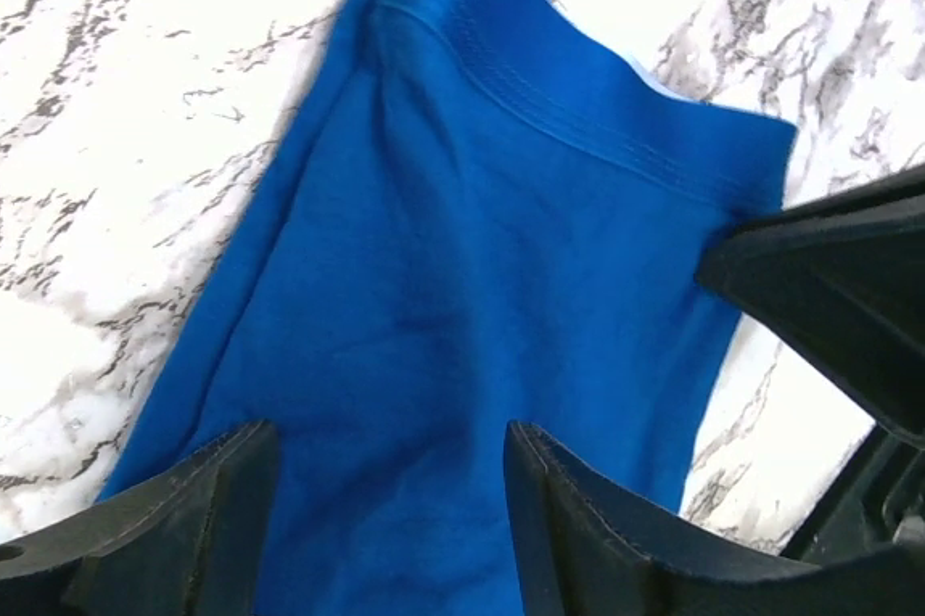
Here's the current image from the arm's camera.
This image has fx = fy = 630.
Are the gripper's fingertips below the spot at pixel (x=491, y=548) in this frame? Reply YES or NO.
NO.
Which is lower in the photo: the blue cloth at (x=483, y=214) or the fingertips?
The fingertips are lower in the photo.
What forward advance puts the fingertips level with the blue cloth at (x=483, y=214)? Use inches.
The blue cloth at (x=483, y=214): 2.2 inches.
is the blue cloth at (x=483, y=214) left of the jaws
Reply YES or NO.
NO
